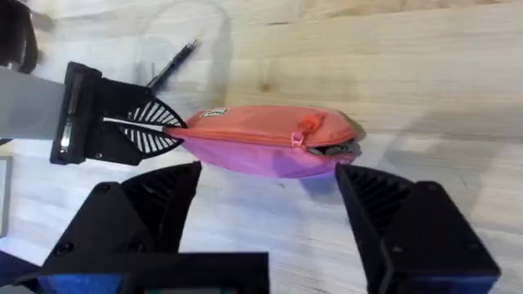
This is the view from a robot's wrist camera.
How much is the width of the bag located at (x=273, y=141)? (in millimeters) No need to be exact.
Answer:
~77 millimetres
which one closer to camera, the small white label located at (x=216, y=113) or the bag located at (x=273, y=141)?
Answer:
the bag
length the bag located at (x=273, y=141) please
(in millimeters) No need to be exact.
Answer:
~198 millimetres
